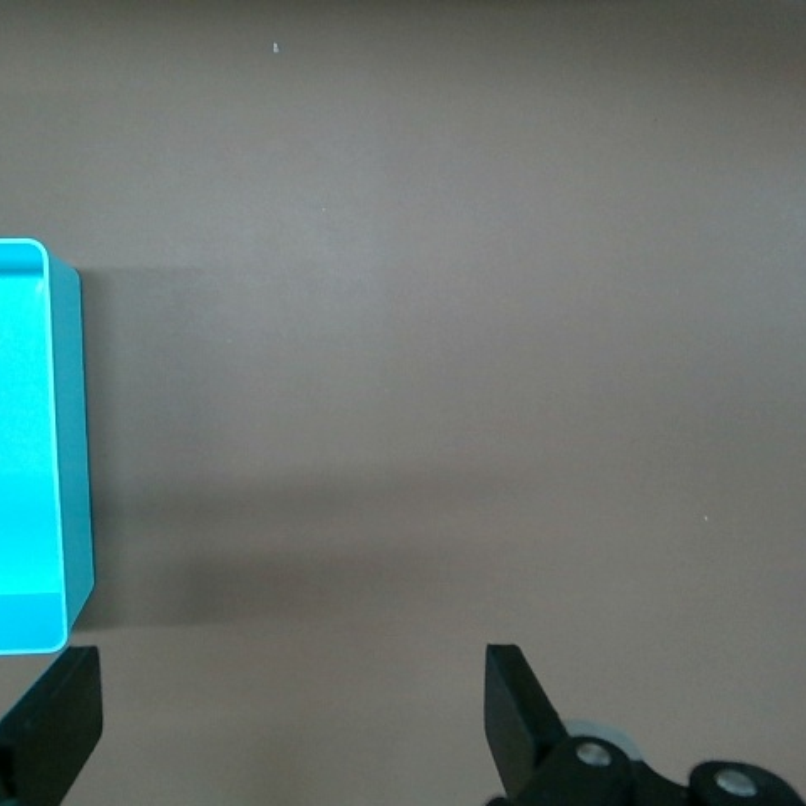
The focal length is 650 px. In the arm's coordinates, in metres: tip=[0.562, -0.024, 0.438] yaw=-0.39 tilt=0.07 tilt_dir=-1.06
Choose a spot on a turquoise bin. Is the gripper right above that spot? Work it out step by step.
Turquoise bin: at (69, 452)
Going straight down, the gripper lands at: (300, 416)
Offset right in the image ≈ -0.191 m
Offset up in the image ≈ -0.017 m
Image right, in the arm's axes = (cos(yaw), sin(yaw)) = (cos(-0.39), sin(-0.39)) = (0.925, -0.380)
Image up, in the arm's axes = (-sin(yaw), cos(yaw)) = (0.380, 0.925)
Move = offset right × image right + offset up × image up = -0.191 × (0.925, -0.380) + (-0.017) × (0.380, 0.925) = (-0.183, 0.057) m
New position = tip + move = (0.562, -0.024) + (-0.183, 0.057) = (0.379, 0.033) m
Length of the move = √((-0.183)² + 0.057²) = 0.192 m
Lined up (within 0.02 m)? 0.192 ≥ 0.02, so no
